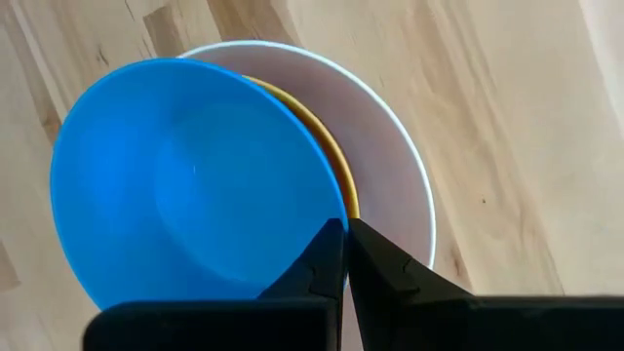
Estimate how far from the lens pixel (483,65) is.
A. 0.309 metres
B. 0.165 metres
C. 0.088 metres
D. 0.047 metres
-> B.
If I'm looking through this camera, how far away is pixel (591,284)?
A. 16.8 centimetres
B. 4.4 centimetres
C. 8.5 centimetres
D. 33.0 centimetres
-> A.
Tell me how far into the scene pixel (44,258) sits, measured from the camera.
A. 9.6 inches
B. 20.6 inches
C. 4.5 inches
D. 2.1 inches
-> A.
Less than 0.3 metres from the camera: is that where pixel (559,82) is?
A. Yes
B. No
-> A.
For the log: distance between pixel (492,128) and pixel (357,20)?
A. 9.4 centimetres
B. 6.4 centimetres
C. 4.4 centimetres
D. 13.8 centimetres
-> A.
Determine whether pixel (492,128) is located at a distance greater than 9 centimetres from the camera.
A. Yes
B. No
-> A.
